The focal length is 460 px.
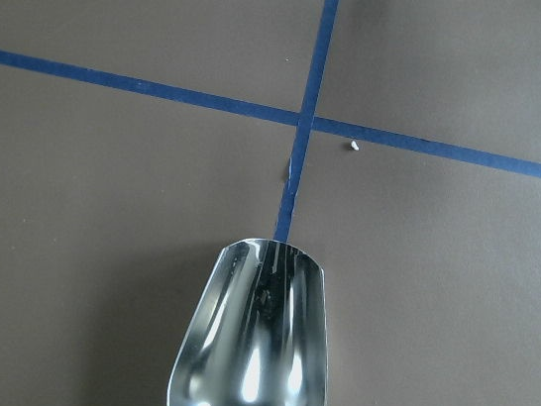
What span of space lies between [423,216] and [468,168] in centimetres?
4.8

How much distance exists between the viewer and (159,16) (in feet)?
1.118

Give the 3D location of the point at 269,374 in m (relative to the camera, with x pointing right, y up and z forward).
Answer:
(-0.001, -0.112, 0.296)

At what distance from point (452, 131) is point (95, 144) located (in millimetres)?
259

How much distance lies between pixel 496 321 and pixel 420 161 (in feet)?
0.414

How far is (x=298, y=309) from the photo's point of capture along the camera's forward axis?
1.011 feet

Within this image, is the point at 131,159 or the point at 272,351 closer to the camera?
the point at 272,351

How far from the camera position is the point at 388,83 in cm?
33.6

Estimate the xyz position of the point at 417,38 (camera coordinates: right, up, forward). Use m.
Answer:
(0.109, 0.122, 0.339)

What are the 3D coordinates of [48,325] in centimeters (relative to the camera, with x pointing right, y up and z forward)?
(-15.6, -8.6, 32.3)

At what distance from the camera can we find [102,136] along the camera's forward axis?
1.094 feet

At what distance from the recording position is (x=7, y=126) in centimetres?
33.4

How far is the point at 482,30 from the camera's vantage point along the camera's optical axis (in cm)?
34.0

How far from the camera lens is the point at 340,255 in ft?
1.070

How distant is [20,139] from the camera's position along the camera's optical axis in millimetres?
333

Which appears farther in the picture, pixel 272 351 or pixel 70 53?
pixel 70 53

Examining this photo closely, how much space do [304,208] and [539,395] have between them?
21.3 centimetres

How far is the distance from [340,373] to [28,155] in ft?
0.890

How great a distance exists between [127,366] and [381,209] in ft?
0.694

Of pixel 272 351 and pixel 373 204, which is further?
pixel 373 204

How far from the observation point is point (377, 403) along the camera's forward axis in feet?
1.043
